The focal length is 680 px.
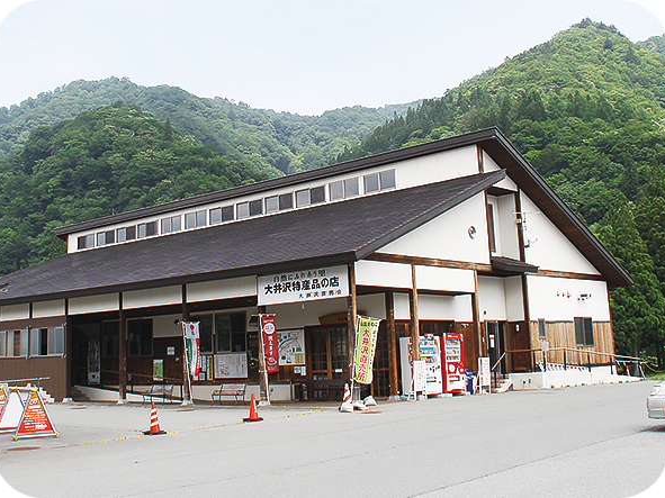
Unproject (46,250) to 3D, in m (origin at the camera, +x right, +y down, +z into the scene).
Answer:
(-27.39, 0.11, 64.93)

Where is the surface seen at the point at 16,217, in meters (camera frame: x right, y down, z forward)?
(-32.46, -3.23, 69.54)

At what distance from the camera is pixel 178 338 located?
83.2 ft

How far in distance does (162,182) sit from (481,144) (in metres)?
49.3

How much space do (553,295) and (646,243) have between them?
15074 mm

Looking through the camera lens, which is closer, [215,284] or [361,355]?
[361,355]

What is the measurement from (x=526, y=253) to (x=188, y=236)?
13.5m

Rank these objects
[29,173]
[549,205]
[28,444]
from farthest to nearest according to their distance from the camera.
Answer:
[29,173] > [549,205] > [28,444]

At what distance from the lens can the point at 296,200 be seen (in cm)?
2653

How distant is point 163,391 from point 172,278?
535 cm

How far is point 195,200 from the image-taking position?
29938 millimetres

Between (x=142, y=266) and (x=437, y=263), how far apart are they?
1054 centimetres

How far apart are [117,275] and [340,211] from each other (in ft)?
26.3

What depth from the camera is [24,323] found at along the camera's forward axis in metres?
25.8

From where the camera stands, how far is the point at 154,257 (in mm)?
25062

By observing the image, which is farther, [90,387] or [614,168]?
[614,168]

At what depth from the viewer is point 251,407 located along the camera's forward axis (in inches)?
597

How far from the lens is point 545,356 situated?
78.4 feet

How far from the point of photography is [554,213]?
25.9m

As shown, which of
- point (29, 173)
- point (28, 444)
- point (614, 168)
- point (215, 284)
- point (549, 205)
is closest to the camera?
point (28, 444)

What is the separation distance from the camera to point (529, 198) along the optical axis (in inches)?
1001

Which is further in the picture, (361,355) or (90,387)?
(90,387)

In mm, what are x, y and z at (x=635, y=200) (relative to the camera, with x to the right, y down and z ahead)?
(24349, -3892, 54624)
